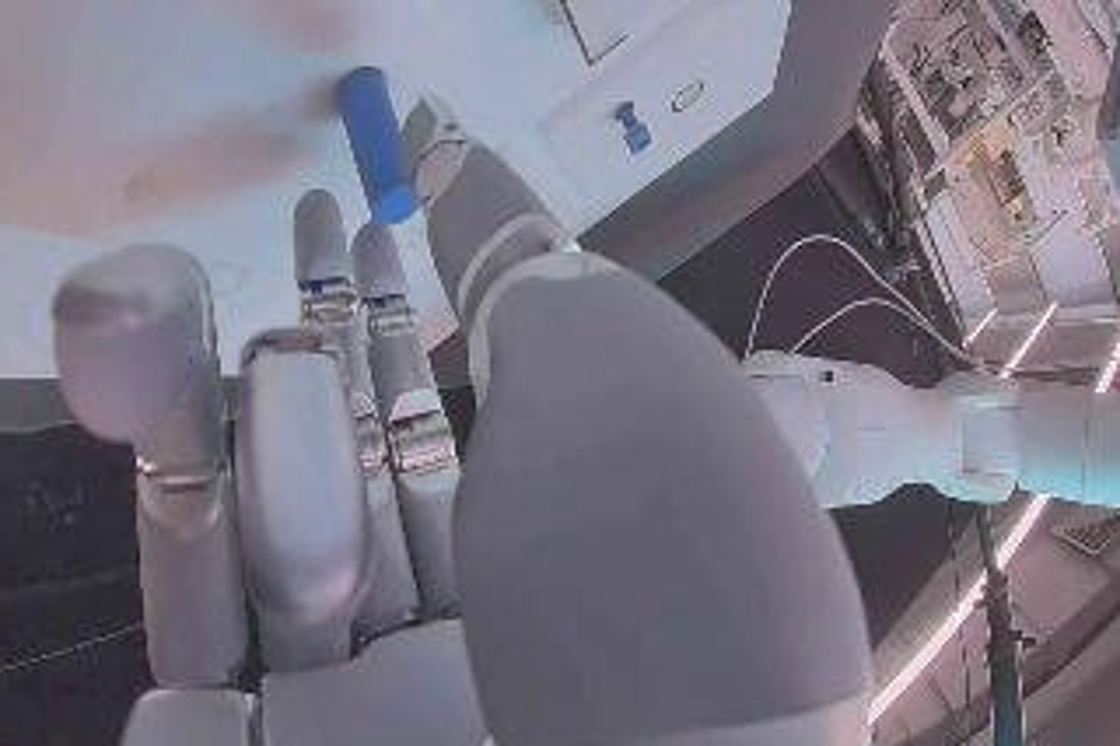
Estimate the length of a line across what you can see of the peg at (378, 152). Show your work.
Real span ≈ 4.4 cm
Edges: (354, 73), (401, 223)
Apparent span = √((401 - 354)² + (223 - 73)²) = 157 px
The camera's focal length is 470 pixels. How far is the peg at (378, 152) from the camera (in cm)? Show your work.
Depth = focal length · real span / apparent span = 470 · 4.4 / 157 = 13.2 cm
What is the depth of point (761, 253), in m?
0.712
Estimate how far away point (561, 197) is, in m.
0.296
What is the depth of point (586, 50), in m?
0.162
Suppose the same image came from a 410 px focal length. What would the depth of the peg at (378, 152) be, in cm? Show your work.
Depth = focal length · real span / apparent span = 410 · 4.4 / 157 = 11.5 cm
